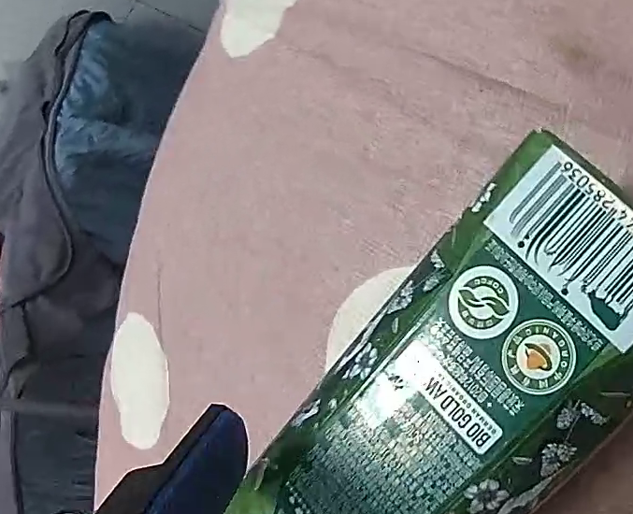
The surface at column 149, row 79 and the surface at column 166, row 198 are 25in apart.
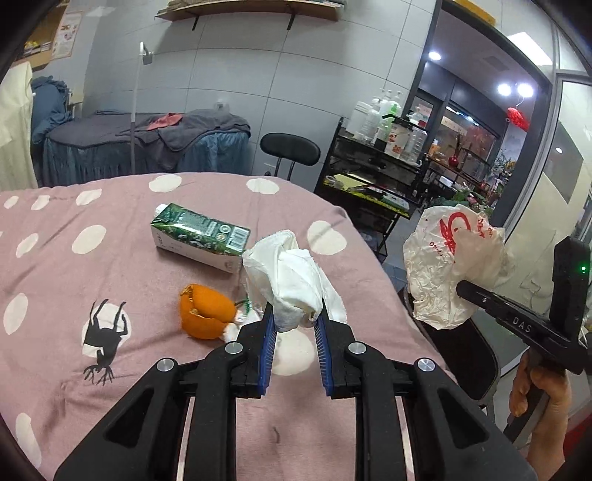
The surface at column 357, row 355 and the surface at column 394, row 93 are 43in apart.
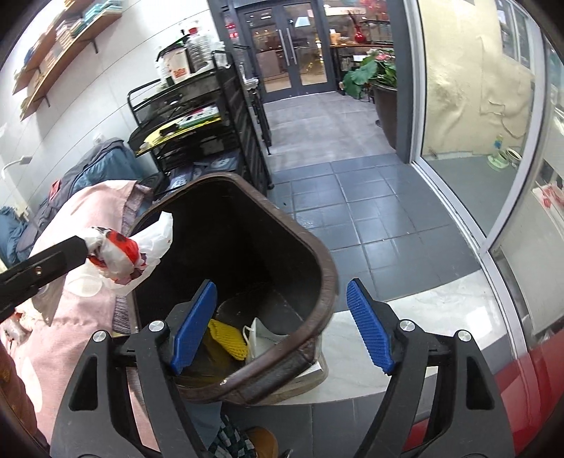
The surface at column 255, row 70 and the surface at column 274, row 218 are 164in apart.
